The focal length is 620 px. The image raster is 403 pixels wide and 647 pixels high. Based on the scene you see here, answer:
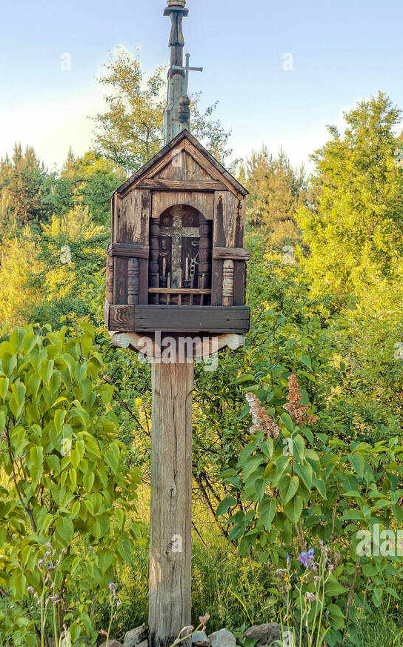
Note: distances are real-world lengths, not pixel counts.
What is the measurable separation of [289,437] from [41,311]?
12.7 metres

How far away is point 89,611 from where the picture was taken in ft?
12.0

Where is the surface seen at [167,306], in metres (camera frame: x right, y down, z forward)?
(-0.19, -0.09, 3.43)

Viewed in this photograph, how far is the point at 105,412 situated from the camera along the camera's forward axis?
4122 mm

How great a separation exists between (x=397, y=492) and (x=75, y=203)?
14102mm

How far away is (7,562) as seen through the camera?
317 cm

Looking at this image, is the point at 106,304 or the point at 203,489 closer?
the point at 106,304

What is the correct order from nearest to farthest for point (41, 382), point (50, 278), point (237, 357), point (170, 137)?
point (41, 382) < point (170, 137) < point (237, 357) < point (50, 278)

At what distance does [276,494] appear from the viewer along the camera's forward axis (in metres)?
3.64

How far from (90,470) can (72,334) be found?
3.55 feet

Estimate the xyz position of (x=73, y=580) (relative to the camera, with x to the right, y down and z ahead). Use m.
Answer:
(-0.70, 1.41, 3.24)

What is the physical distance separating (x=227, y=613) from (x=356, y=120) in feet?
48.4

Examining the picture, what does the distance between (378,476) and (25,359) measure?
2.08m

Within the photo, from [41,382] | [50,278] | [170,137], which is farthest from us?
[50,278]

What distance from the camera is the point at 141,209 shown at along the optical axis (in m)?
3.46

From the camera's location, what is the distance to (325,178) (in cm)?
1803

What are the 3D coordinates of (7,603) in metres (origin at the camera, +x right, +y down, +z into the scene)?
(-1.25, 1.80, 3.78)

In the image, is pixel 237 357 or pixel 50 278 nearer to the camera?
pixel 237 357

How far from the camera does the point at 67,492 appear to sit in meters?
3.05

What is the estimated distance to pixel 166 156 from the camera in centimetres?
347

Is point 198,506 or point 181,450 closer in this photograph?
point 181,450

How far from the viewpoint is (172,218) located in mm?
3591

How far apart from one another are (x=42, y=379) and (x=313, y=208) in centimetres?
2006
